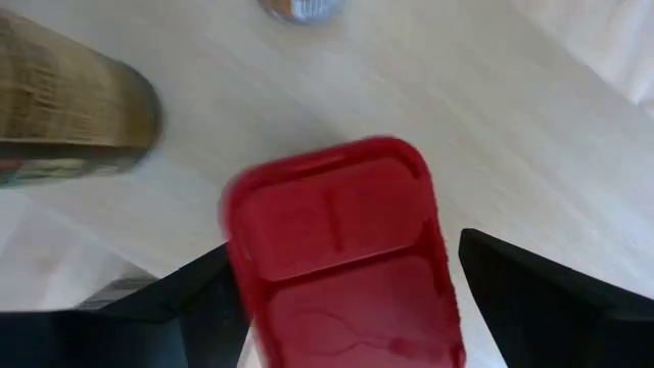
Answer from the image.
1. If someone blew on the green-lidded jar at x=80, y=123 from the side facing the middle of the photo, which way would it drift in the image, right or left? Answer in JSON.
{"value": "left"}
2. To keep the green-lidded jar in view, which half of the photo should you cover, the right or left? Answer in JSON.
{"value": "right"}
